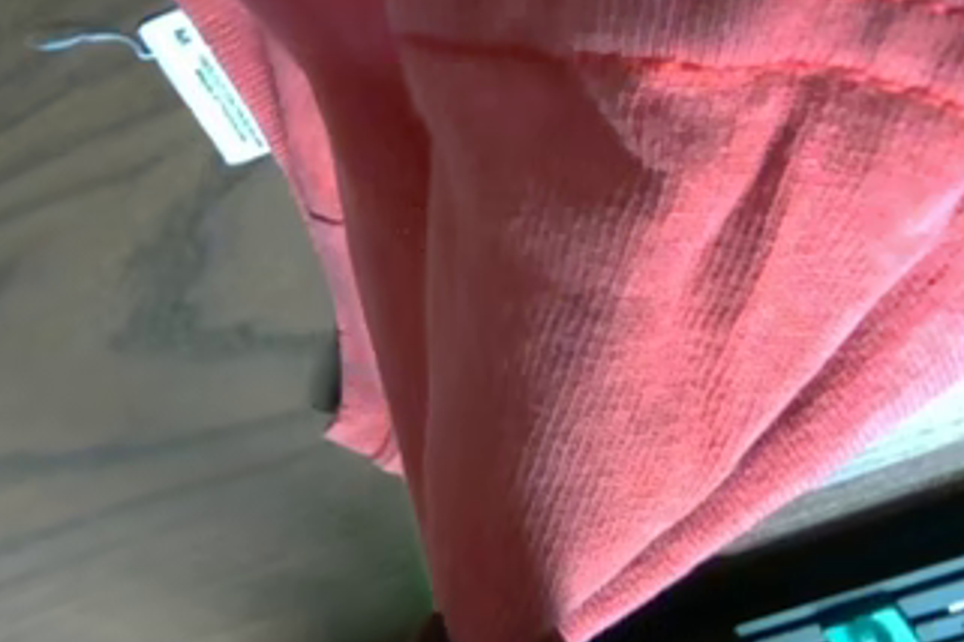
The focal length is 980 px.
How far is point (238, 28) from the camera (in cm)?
16.6
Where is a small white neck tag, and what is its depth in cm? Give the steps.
Pixel: (205, 85)
Edge pixels: (157, 18), (252, 160)
Size in pixels = √((252 − 157)² + (160 − 18)²) = 171 px
Actual size ≈ 3.1 cm
Depth = focal length × actual size / size in pixels = 980 × 3.1 / 171 = 17.8 cm
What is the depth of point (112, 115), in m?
0.18
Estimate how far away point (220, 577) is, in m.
0.30
